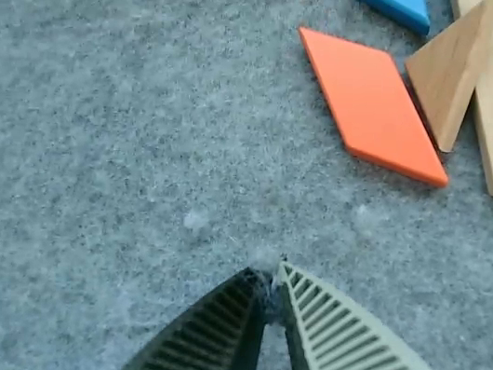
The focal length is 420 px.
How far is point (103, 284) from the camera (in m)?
0.16
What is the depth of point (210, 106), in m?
0.17
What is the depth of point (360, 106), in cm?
14.3
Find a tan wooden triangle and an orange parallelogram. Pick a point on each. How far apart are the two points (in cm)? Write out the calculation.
Tan wooden triangle: pixel (455, 67), depth ≈ 13.4 cm
Orange parallelogram: pixel (371, 99), depth ≈ 14.3 cm
Gap in the image plane ≈ 2.6 cm
Depth gap = 14.3 − 13.4 = 0.9 cm
Total distance = √(gap in the image plane² + depth gap²) = √(2.6² + 0.9²) = 2.8 cm
